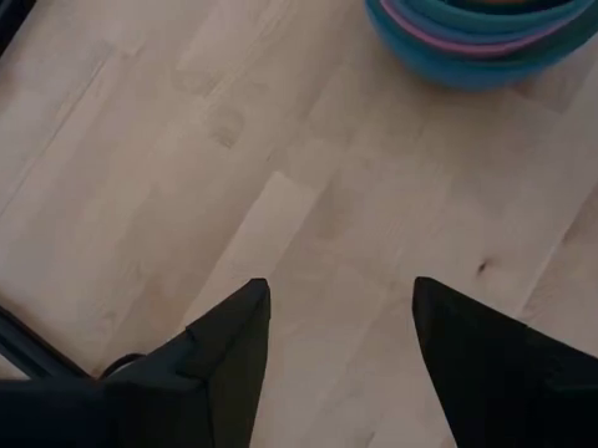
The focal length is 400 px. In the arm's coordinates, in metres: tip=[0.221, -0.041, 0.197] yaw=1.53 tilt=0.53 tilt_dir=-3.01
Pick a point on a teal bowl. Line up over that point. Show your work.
Teal bowl: pixel (456, 72)
Where the gripper would land: (348, 298)
Gap right in the picture: about 0.069 m
Gap up in the picture: about 0.139 m
Picture right, in the arm's axes = (cos(yaw), sin(yaw)) = (cos(1.53), sin(1.53)) = (0.041, 0.999)
Picture up, in the arm's axes = (-sin(yaw), cos(yaw)) = (-0.999, 0.041)
Move = gap right * picture right + gap up * picture up = 0.069 * (0.041, 0.999) + 0.139 * (-0.999, 0.041) = (-0.136, 0.075) m
Goal = tip + move = (0.221, -0.041) + (-0.136, 0.075) = (0.085, 0.034) m
Distance to move = sqrt((-0.136)^2 + 0.075^2) = 0.155 m
Lined up before the move (within 0.02 m)? 0.155 >= 0.02, so no
